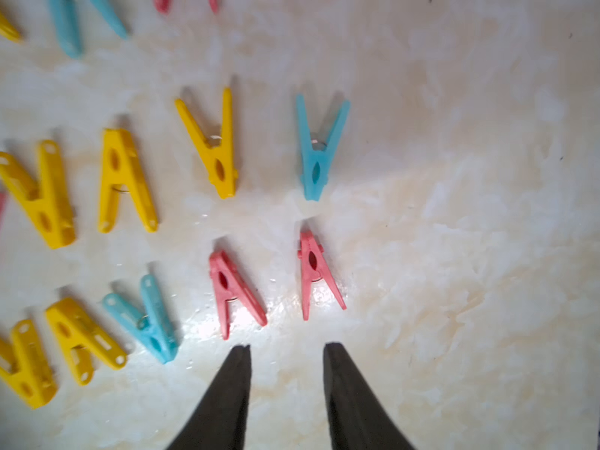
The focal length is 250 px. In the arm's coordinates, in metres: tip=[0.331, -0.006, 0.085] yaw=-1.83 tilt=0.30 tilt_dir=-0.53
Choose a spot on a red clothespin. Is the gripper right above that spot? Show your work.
Red clothespin: pixel (230, 286)
Spot straight below the gripper: (275, 280)
Gap right in the picture ≈ -0.027 m
Gap up in the picture ≈ 0.002 m
Picture right, in the arm's axes = (cos(yaw), sin(yaw)) = (cos(-1.83), sin(-1.83)) = (-0.256, -0.967)
Picture up, in the arm's axes = (-sin(yaw), cos(yaw)) = (0.967, -0.256)
Move = gap right × picture right + gap up × picture up = -0.027 × (-0.256, -0.967) + 0.002 × (0.967, -0.256) = (0.009, 0.026) m
New position = tip + move = (0.331, -0.006) + (0.009, 0.026) = (0.340, 0.020) m
Length of the move = √(0.009² + 0.026²) = 0.028 m
Lined up (within 0.02 m)? 0.028 ≥ 0.02, so no
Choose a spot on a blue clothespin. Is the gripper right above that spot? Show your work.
Blue clothespin: pixel (150, 329)
Spot straight below the gripper: (275, 280)
Gap right in the picture ≈ -0.079 m
Gap up in the picture ≈ -0.025 m
Picture right, in the arm's axes = (cos(yaw), sin(yaw)) = (cos(-1.83), sin(-1.83)) = (-0.256, -0.967)
Picture up, in the arm's axes = (-sin(yaw), cos(yaw)) = (0.967, -0.256)
Move = gap right × picture right + gap up × picture up = -0.079 × (-0.256, -0.967) + (-0.025) × (0.967, -0.256) = (-0.004, 0.083) m
New position = tip + move = (0.331, -0.006) + (-0.004, 0.083) = (0.327, 0.077) m
Length of the move = √((-0.004)² + 0.083²) = 0.083 m
Lined up (within 0.02 m)? 0.083 ≥ 0.02, so no
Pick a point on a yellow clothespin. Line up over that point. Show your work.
Yellow clothespin: pixel (218, 156)
Spot straight below the gripper: (275, 280)
Gap right in the picture ≈ -0.031 m
Gap up in the picture ≈ 0.075 m
Picture right, in the arm's axes = (cos(yaw), sin(yaw)) = (cos(-1.83), sin(-1.83)) = (-0.256, -0.967)
Picture up, in the arm's axes = (-sin(yaw), cos(yaw)) = (0.967, -0.256)
Move = gap right × picture right + gap up × picture up = -0.031 × (-0.256, -0.967) + 0.075 × (0.967, -0.256) = (0.080, 0.011) m
New position = tip + move = (0.331, -0.006) + (0.080, 0.011) = (0.411, 0.005) m
Length of the move = √(0.080² + 0.011²) = 0.081 m
Already lined up (within 0.02 m)? 0.081 ≥ 0.02, so no
